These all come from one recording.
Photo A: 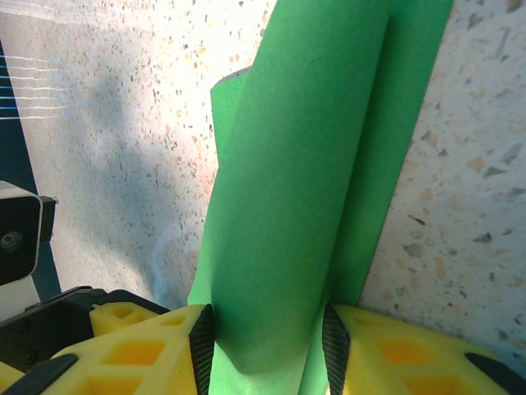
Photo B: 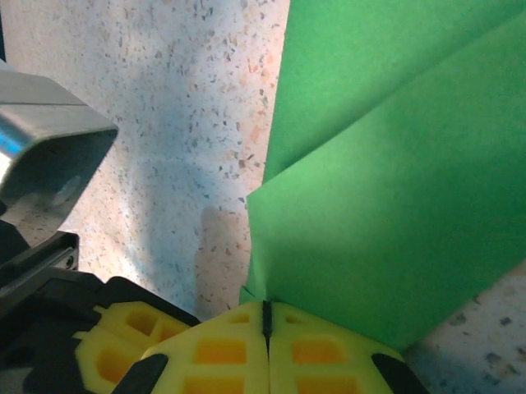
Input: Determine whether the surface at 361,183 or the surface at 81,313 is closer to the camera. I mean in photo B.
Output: surface at 361,183
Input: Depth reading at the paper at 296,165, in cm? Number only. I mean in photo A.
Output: 7
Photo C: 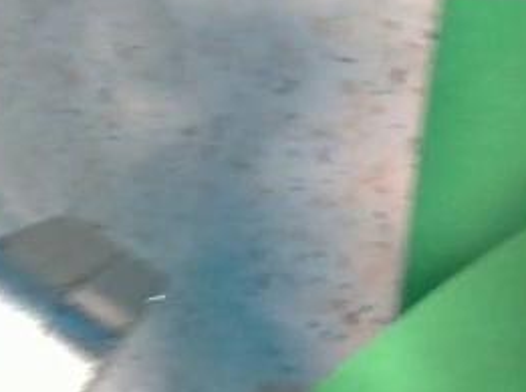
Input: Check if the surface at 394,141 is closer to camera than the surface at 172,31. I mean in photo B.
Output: Yes.
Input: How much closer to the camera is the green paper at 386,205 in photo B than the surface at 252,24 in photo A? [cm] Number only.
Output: 3
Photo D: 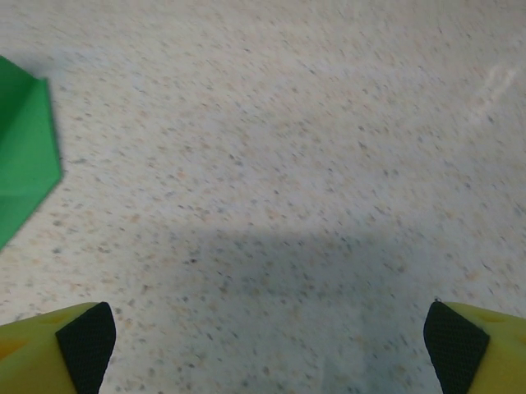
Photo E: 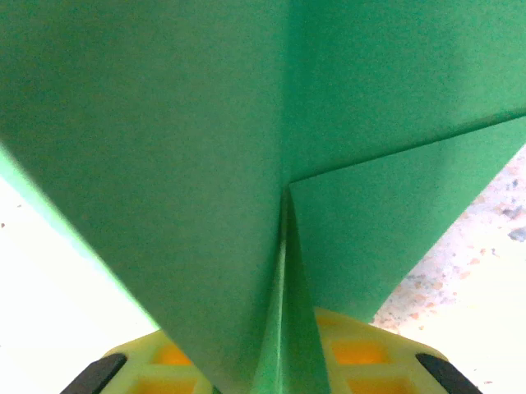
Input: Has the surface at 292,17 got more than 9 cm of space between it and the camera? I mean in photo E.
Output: No.
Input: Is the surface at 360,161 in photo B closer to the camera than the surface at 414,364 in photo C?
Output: Yes.
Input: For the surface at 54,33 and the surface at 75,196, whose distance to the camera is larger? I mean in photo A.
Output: surface at 75,196
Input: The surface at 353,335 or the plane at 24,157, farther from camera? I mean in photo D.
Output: plane at 24,157
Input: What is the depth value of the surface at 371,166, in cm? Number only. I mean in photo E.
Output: 7
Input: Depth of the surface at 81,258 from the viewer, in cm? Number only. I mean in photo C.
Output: 14
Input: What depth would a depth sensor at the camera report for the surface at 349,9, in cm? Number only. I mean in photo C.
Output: 16
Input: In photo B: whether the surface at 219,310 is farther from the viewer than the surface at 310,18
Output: Yes.
